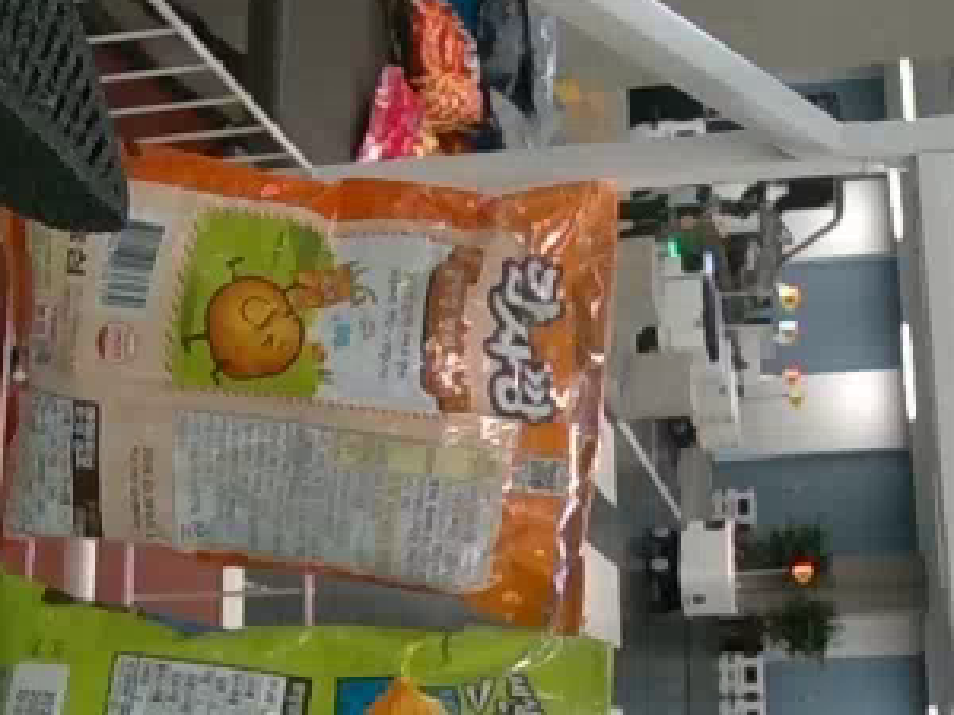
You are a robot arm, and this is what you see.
[request] Is the orange bag at (290, 373)'s width bigger than 30 cm?
[reply] no
[request] If you measured the orange bag at (290, 373) with a tape, what would you get along its longest side?
[reply] 20.1 cm
[request] Estimate how far from the lens the orange bag at (290, 373) is.
[reply] 42.7 cm
